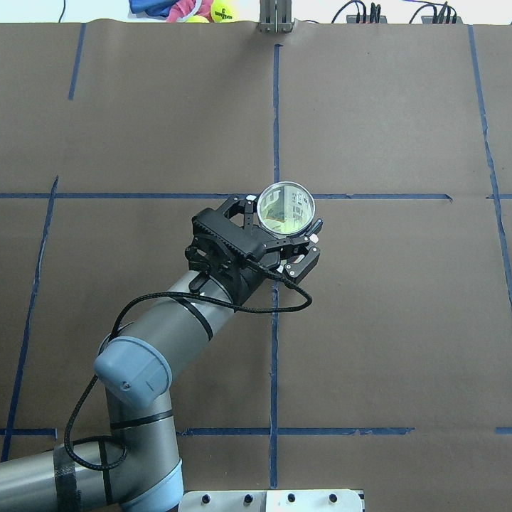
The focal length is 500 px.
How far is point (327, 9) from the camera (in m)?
1.192
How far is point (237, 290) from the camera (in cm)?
58.1
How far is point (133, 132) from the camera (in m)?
0.942
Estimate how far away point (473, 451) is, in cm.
74.9
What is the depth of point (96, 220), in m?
0.876
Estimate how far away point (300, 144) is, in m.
0.937
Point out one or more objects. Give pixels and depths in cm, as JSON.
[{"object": "blue cloth", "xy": [158, 9], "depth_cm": 117.3}, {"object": "pink cloth", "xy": [182, 8], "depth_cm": 116.1}, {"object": "aluminium frame post", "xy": [275, 16], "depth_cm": 99.2}, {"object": "spare tennis ball on desk", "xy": [220, 11], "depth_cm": 112.0}]
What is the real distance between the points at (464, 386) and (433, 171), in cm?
38.8
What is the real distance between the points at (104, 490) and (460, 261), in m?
0.637
